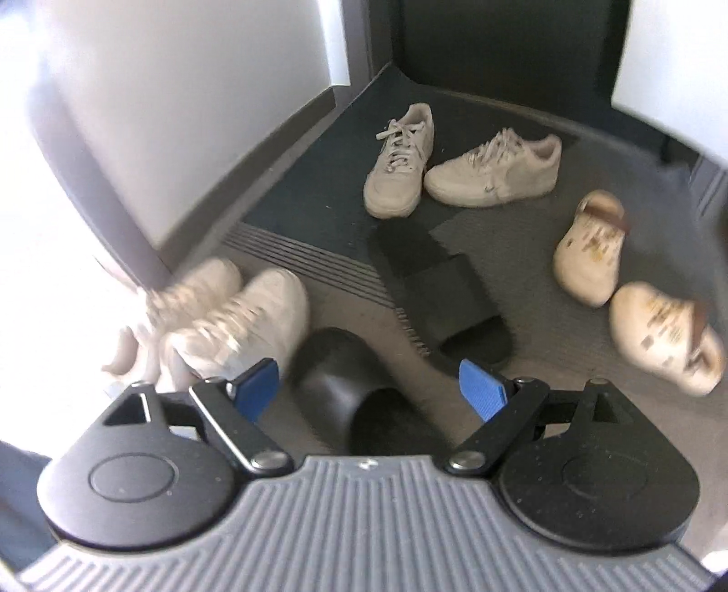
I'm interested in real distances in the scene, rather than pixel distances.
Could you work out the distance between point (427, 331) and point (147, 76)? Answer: 0.570m.
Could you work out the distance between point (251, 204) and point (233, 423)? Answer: 0.624m.
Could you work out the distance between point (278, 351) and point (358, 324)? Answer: 0.118m.
